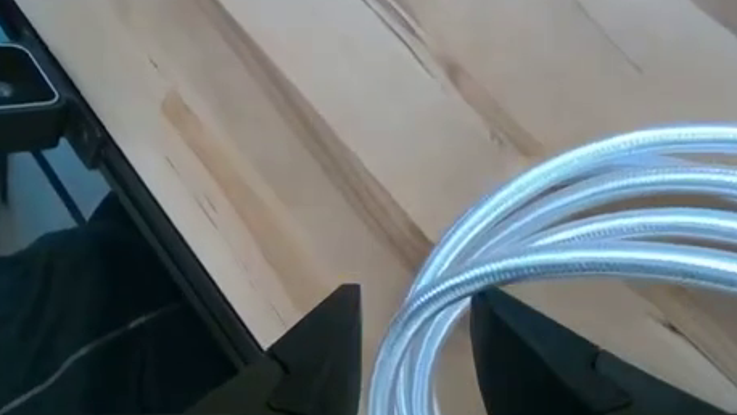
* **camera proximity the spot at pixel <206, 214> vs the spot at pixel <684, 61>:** the spot at pixel <684, 61>
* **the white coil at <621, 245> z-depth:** 11.3 cm
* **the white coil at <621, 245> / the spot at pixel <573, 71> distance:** 4.3 cm
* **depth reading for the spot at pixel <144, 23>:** 21.9 cm
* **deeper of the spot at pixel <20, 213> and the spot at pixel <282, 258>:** the spot at pixel <20, 213>
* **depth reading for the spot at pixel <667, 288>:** 12.2 cm
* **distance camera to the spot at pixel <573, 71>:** 12.5 cm
